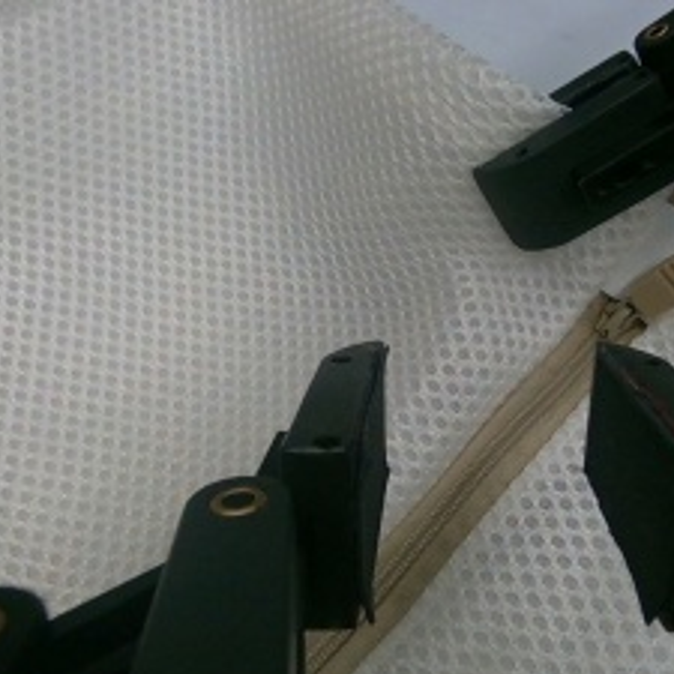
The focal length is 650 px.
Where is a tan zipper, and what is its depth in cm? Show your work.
Location: (507, 441)
Opposite edges: (463, 449), (505, 487)
Size in the image = √((505 - 463)² + (487 - 449)²) = 57 px
Real size ≈ 1.3 cm
Distance = focal length × real size / size in the image = 650 × 1.3 / 57 = 14.8 cm
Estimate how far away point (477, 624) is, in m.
0.139
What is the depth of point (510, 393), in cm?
16.0
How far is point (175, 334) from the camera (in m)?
0.168
